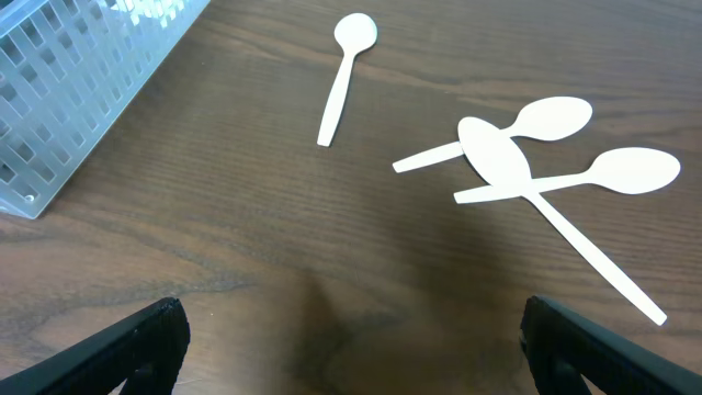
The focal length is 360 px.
In this image, the depth of pixel (101, 63) is roughly 7.9 in.
In camera coordinates, the single spoon at (342, 76) has a depth of 11.2 in.
The Euclidean distance from the single spoon at (342, 76) to pixel (381, 290) measures 6.8 in.
The picture puts pixel (98, 83) at a depth of 7.9 in.
